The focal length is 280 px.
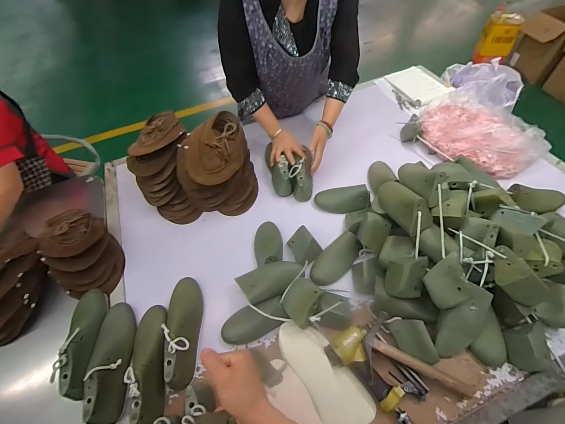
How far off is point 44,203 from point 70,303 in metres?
0.41

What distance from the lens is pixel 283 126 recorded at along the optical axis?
1203mm

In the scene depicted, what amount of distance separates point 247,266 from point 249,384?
497mm

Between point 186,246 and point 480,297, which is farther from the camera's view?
point 186,246

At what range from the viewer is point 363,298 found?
0.71 metres

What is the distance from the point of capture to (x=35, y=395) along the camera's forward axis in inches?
29.51

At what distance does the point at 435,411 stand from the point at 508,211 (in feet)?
1.68

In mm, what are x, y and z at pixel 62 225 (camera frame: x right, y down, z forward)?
(-600, 36, 758)

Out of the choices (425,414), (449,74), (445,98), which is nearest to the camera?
(425,414)

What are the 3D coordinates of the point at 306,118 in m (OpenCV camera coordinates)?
(0.107, -0.412, 1.217)

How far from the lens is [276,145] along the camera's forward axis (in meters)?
0.97

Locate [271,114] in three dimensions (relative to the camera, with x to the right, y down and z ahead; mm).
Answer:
(-40, -343, 979)

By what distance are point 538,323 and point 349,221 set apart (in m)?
0.48

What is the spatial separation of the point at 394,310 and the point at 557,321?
14.01 inches

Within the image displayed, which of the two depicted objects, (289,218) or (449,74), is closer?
(289,218)

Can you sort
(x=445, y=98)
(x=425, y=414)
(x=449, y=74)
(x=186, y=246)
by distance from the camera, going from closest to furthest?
(x=425, y=414)
(x=186, y=246)
(x=445, y=98)
(x=449, y=74)

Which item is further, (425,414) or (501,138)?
(501,138)

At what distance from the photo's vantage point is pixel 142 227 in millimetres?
891

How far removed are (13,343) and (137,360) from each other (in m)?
0.37

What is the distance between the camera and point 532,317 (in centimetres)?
64.5

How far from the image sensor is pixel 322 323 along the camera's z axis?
0.67 metres

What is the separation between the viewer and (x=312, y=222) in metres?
0.91

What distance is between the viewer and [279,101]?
41.34 inches
